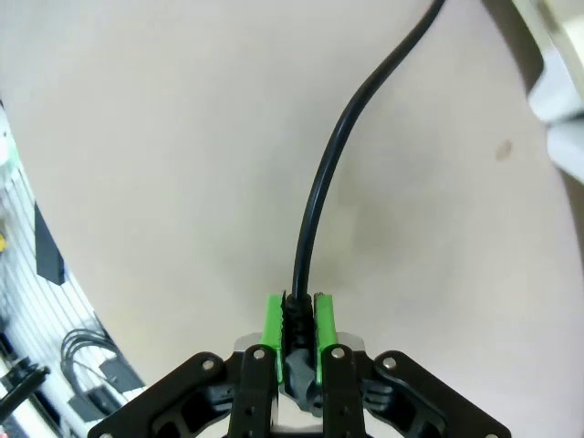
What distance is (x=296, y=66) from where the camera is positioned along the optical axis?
19.2 cm

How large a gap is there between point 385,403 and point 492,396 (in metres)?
0.225

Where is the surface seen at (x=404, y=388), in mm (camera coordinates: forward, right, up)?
(86, 33, -48)

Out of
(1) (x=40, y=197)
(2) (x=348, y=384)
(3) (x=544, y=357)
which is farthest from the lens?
(1) (x=40, y=197)

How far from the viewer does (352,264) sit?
21.8cm

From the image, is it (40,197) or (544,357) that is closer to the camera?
(544,357)

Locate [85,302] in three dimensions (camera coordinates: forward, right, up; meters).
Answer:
(0.437, -0.325, -0.119)

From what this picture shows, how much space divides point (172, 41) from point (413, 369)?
238 mm

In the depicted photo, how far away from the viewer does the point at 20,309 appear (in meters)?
0.477

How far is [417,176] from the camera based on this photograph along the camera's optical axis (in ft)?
0.652

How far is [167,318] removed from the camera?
24.8 centimetres

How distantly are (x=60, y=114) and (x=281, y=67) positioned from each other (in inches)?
7.57

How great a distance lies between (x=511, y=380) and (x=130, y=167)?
363 millimetres

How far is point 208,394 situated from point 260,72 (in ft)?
0.603

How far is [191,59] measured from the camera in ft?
0.652

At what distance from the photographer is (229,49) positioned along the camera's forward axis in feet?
0.636

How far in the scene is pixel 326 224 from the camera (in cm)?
21.4

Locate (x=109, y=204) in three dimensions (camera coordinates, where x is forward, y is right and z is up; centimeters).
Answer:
(23.1, -14.3, 1.7)

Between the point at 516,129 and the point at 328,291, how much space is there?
173 mm

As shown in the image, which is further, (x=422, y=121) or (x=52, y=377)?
(x=52, y=377)

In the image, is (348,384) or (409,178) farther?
(409,178)

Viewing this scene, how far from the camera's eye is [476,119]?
18.3cm

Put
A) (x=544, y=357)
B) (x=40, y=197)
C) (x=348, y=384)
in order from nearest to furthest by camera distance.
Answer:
1. (x=348, y=384)
2. (x=544, y=357)
3. (x=40, y=197)
